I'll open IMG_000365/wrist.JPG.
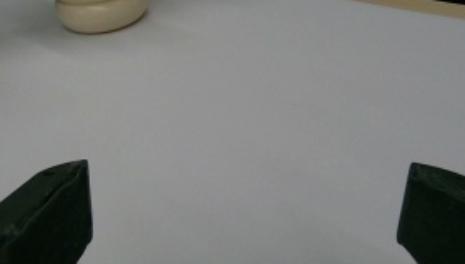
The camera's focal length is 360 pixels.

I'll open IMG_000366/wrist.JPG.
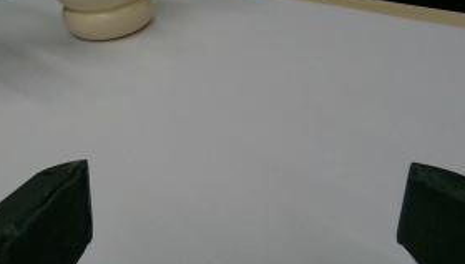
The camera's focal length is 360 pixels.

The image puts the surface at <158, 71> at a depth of 33 cm.
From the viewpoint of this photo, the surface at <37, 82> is 33 cm away.
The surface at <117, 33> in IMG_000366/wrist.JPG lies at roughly 39 cm from the camera.
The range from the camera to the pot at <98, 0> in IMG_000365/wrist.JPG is 36 cm.
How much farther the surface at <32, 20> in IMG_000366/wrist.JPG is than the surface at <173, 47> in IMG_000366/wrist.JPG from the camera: 8 cm.
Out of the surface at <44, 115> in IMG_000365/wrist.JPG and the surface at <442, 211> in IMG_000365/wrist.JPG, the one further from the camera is the surface at <44, 115> in IMG_000365/wrist.JPG.
